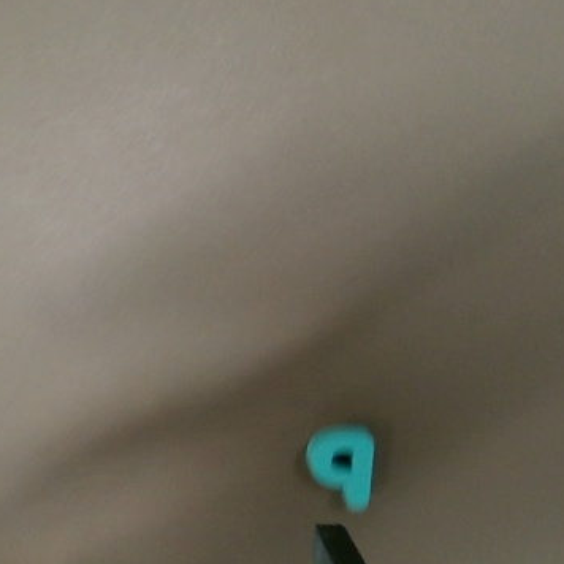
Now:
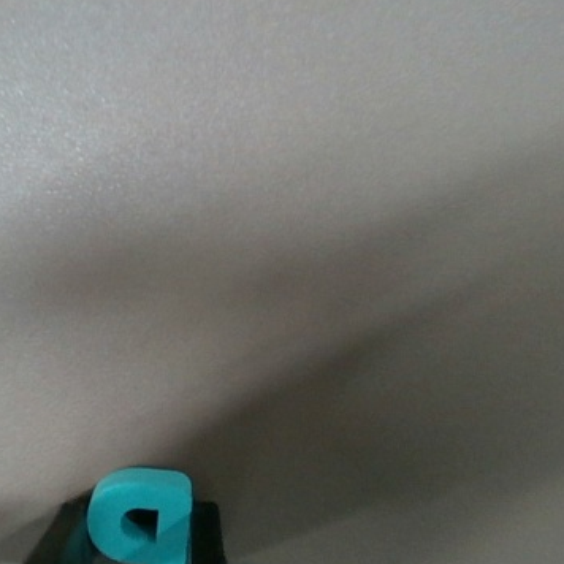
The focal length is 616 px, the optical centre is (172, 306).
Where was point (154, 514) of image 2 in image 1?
[350, 457]
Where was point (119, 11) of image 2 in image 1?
[316, 156]
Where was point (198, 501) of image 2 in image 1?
[377, 445]
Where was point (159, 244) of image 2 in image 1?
[346, 290]
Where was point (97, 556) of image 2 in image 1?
[315, 482]
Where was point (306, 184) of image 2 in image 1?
[435, 246]
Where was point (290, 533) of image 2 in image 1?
[437, 463]
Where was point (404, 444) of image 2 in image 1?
[509, 403]
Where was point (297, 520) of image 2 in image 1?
[441, 454]
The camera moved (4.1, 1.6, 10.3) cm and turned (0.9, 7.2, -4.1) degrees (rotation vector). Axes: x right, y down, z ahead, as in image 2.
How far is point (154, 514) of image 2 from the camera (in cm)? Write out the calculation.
In image 1: (350, 457)
Lens distortion: small
With the camera's turn undone = (350, 457) rotated by (-0.9, -7.2, 4.1) degrees = (258, 472)
Disparity in x = 258 - 154 = 104 px
Pixels from centre = 258 - 172 = 86 px
Depth = (focal length * move right - pixels from centre * move ahead) / disparity = (616 * 4.1 - 86 * 10.3) / 104 = (2525.6 - 885.8) / 104 = 1639.8 / 104 = 15.8 cm
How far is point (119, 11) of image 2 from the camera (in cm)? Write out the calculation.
In image 1: (316, 156)
Lens distortion: small
With the camera's turn undone = (316, 156) rotated by (-0.9, -7.2, 4.1) degrees = (246, 177)
Disparity in y = 177 - 11 = 166 px
Pixels from centre = 177 - 306 = -129 px
Depth = (focal length * move down - pixels from centre * move ahead) / disparity = (616 * 1.6 - (-129) * 10.3) / 166 = (985.6 - (-1328.7)) / 166 = 2314.3 / 166 = 13.9 cm
